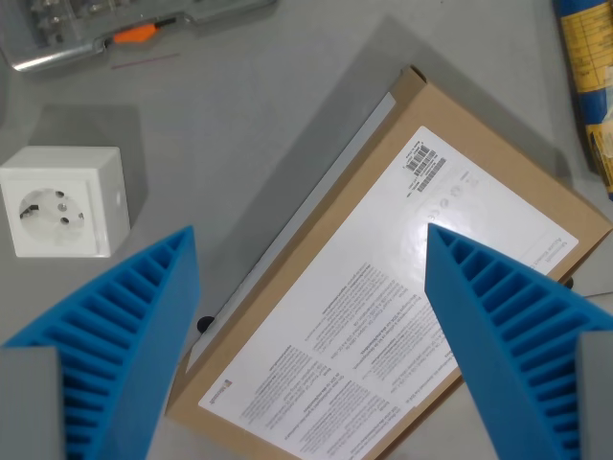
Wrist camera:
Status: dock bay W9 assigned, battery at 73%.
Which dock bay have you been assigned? Bay W9
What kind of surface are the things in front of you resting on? A plain grey surface
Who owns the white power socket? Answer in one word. Unknown
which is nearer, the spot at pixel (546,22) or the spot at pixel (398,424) the spot at pixel (546,22)
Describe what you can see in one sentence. Between my two blue gripper fingers is a brown cardboard box with a large white printed label, on a grey surface with a white power socket, a clear plastic case and a blue and yellow tube-shaped object around it.
